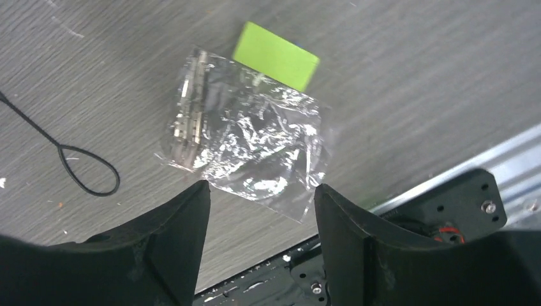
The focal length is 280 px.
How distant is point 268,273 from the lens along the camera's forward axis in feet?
0.90

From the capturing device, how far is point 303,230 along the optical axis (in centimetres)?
25.7

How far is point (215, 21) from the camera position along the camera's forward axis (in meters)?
0.18

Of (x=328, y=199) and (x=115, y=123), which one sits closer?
(x=328, y=199)

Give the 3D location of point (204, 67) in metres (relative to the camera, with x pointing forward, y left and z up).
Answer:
(0.195, 0.044, 0.063)

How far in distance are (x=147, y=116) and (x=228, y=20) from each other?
0.09 meters

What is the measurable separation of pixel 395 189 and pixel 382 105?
0.08 metres

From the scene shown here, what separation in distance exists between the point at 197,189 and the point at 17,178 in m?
0.20

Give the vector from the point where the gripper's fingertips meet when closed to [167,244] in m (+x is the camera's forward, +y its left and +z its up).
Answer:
(-0.062, 0.029, -0.010)

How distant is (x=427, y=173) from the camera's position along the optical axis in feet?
0.78

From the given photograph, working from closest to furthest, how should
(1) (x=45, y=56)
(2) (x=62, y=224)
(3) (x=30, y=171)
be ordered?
(1) (x=45, y=56)
(3) (x=30, y=171)
(2) (x=62, y=224)

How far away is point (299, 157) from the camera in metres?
0.23

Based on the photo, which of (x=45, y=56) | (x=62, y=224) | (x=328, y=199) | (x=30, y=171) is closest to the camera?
(x=328, y=199)

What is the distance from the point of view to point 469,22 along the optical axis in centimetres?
19.1

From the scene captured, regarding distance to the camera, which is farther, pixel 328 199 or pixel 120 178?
pixel 120 178

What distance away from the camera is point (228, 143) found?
0.22 metres

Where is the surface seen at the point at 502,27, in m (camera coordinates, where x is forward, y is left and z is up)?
(0.193, -0.166, 0.091)

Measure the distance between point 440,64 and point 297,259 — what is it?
0.678 ft

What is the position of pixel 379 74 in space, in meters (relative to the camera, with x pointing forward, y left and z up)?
(0.203, -0.083, 0.060)

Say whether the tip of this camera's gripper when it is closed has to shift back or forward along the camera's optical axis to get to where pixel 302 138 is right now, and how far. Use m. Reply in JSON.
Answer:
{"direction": "forward", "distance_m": 0.071}

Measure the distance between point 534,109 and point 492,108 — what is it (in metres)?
0.03

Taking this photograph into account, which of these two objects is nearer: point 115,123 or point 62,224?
point 115,123

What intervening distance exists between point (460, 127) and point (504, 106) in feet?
0.12

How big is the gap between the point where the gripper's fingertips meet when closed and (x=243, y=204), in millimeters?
98

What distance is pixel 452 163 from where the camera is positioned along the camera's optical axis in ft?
0.77

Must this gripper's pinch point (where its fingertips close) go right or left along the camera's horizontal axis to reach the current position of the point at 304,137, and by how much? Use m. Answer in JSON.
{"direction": "right", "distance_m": 0.033}

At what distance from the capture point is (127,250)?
0.06 metres
